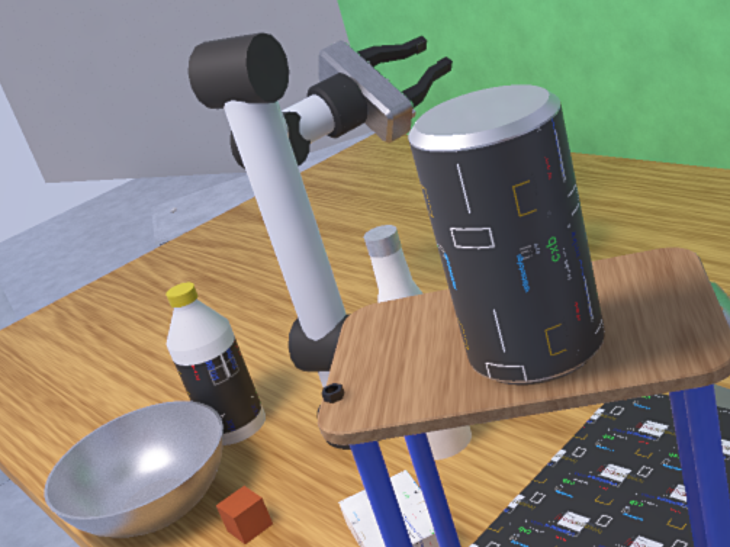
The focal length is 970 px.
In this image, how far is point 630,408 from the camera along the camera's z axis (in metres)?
0.88

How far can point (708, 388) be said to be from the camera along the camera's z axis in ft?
1.37

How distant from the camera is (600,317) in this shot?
438mm

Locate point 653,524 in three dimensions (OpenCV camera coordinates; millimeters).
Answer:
(225, 195, 740)

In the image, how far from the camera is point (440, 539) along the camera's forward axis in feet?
1.98

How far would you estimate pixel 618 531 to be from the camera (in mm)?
744

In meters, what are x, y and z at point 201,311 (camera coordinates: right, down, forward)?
(-0.170, 0.039, 1.011)

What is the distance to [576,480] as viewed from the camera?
81.0 centimetres

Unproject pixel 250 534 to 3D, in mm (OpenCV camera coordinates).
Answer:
(-105, 241, 894)

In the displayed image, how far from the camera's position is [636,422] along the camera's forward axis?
856 mm

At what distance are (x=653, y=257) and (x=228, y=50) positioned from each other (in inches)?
17.66

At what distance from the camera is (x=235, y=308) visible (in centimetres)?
136.2

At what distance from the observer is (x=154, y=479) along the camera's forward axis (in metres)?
1.02
